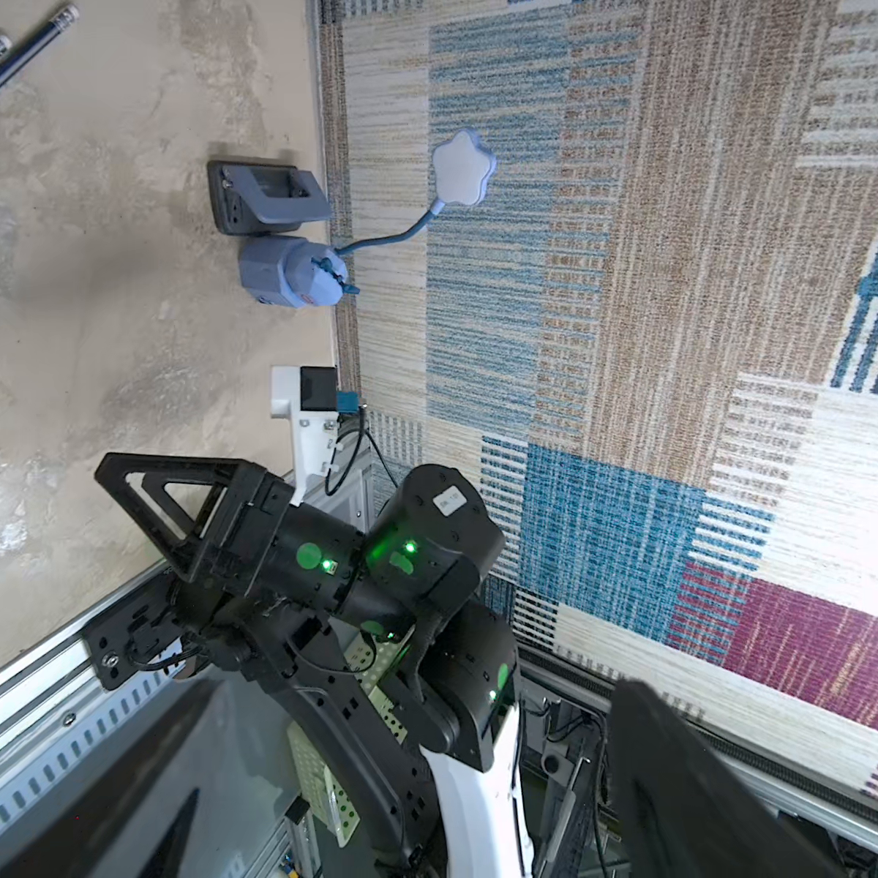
1. How big is the gap between the gripper tips and the plug adapter at <288, 271>?
Approx. 16.1 in
